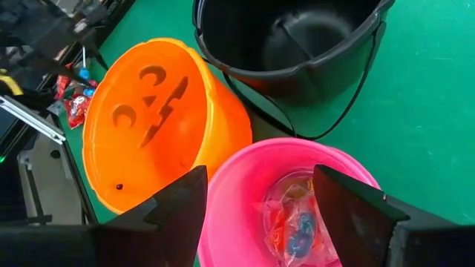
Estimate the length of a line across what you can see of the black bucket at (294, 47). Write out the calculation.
Physical span ≈ 15.0 cm
Edges: (202, 51), (375, 51)
Span in pixels = 375 − 202 = 173 px
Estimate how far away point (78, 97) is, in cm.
50.8
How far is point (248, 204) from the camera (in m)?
0.257
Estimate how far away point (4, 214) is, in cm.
149.1
